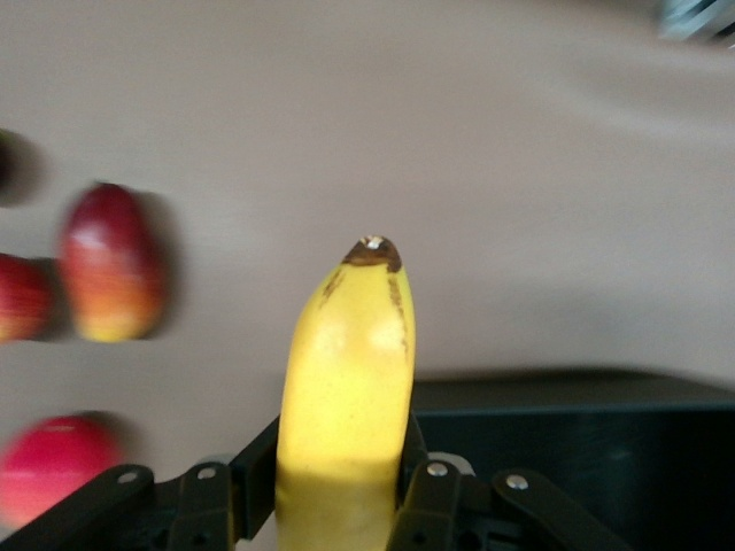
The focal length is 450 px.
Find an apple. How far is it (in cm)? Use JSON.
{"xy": [26, 295], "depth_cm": 33.2}
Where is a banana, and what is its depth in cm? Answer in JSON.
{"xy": [348, 385], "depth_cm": 11.4}
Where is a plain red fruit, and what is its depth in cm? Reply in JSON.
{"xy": [62, 452], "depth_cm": 32.3}
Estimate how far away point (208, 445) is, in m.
0.38
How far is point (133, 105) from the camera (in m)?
0.37
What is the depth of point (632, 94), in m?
0.36
